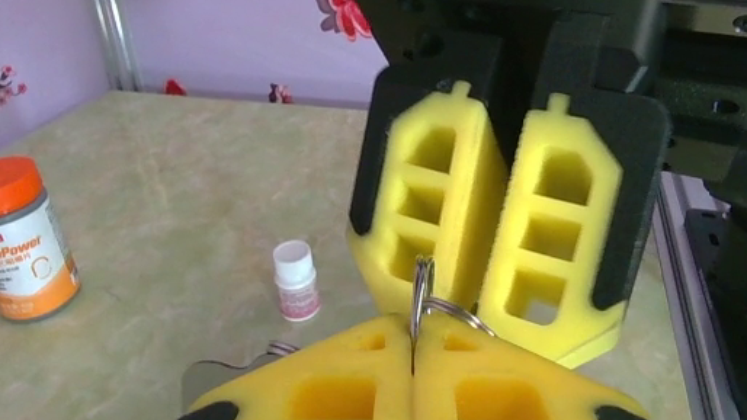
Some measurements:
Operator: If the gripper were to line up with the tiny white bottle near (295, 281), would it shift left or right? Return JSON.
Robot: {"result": "left"}
